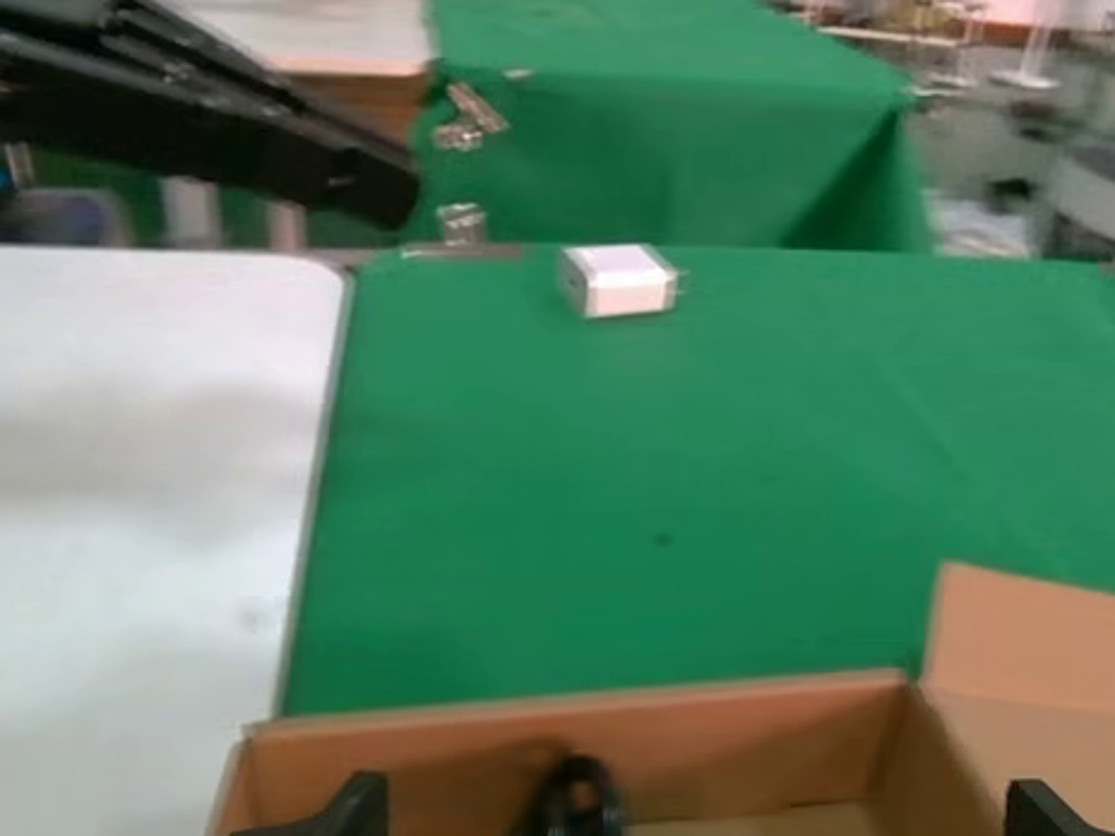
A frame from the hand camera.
[request] Would the white block at 613,282 make it through a 30 millimeters-wide passage?
[reply] No.
